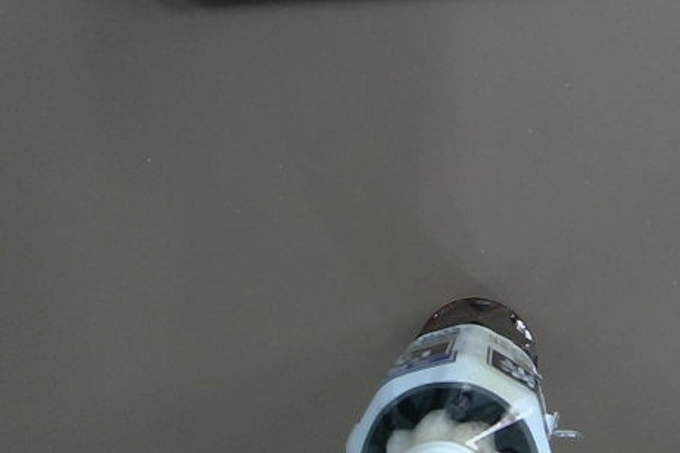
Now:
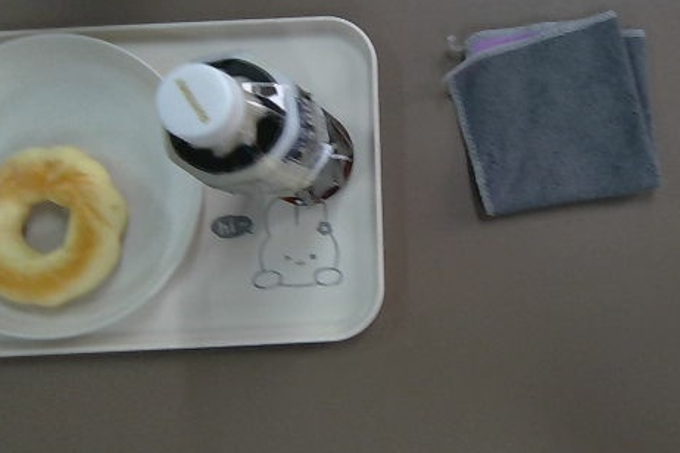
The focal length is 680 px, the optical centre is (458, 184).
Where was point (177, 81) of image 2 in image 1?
out of view
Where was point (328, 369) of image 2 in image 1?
[606, 2]
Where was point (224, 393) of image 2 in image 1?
[479, 31]
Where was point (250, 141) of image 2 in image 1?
out of view
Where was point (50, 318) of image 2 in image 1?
out of view
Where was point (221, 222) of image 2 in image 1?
out of view
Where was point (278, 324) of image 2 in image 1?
out of view
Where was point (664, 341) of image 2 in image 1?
out of view
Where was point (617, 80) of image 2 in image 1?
out of view
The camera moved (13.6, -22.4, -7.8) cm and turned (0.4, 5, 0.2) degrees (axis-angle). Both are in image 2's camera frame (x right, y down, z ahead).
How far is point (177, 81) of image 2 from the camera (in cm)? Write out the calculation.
Match in image 1: out of view, so can't triangulate
Depth by eye ≈ 26.8 cm
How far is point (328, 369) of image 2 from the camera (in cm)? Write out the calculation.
Match in image 1: (606, 2)
Lens distortion: small
Without the rotation = (606, 2) rotated by (-0.4, -5, -0.2) degrees = (544, 9)
Shift in y = 9 - 369 = -360 px
Pixels from centre = 9 - 184 = -175 px
Depth = (focal length * move down - pixels from centre * move ahead) / shift = (680 * (-22.4) - (-175) * (-7.8)) / (-360) = (-15232 - 1365) / (-360) = -16597 / (-360) = 46.1 cm
